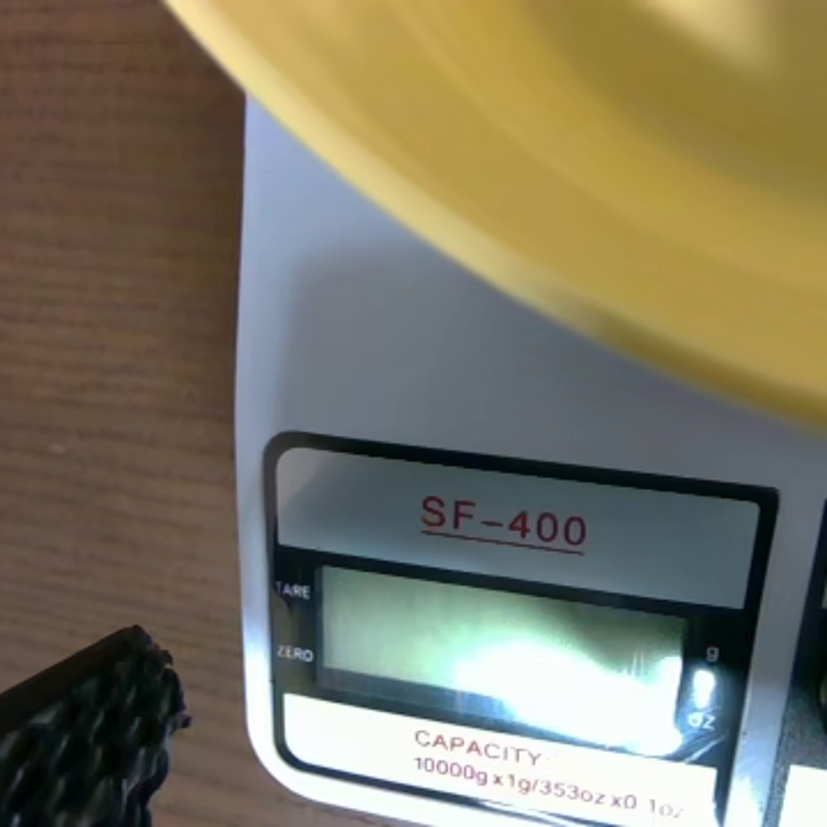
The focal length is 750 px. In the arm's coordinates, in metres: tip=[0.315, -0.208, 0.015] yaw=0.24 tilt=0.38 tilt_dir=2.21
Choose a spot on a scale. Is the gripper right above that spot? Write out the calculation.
Scale: at (559, 547)
Where the gripper would land: (509, 651)
Error right in the picture ~ 0.007 m
Error up in the picture ~ 0.017 m
Picture right, in the arm's axes = (cos(yaw), sin(yaw)) = (cos(0.24), sin(0.24)) = (0.971, 0.238)
Picture up, in the arm's axes = (-sin(yaw), cos(yaw)) = (-0.238, 0.971)
Move = error right * picture right + error up * picture up = 0.007 * (0.971, 0.238) + 0.017 * (-0.238, 0.971) = (0.003, 0.018) m
Target = tip + move = (0.315, -0.208) + (0.003, 0.018) = (0.318, -0.190) m
Distance to move = sqrt(0.003**2 + 0.018**2) = 0.018 m
Lined up (within 0.02 m)? 0.018 < 0.02, so yes
